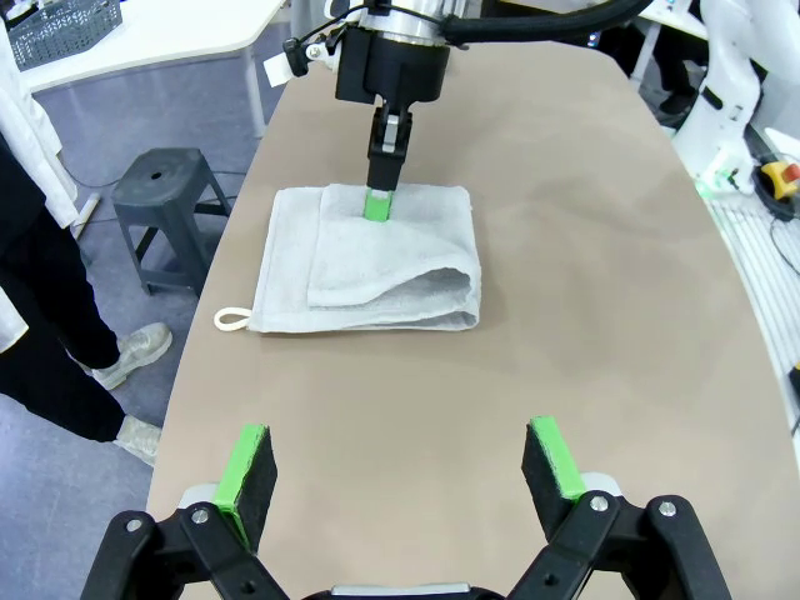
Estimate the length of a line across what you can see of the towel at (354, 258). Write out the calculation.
Physical span: about 20.1 cm
Opposite edges: (264, 258), (478, 258)
Span in pixels = 478 - 264 = 214 px
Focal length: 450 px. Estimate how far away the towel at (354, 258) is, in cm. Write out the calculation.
Distance = focal length * physical span / span in pixels = 450 * 20.1 / 214 = 42.3 cm
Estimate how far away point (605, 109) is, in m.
0.625
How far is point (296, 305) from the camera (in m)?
0.396
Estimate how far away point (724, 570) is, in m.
0.262
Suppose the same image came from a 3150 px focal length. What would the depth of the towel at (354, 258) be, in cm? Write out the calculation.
Distance = focal length * physical span / span in pixels = 3150 * 20.1 / 214 = 295.9 cm
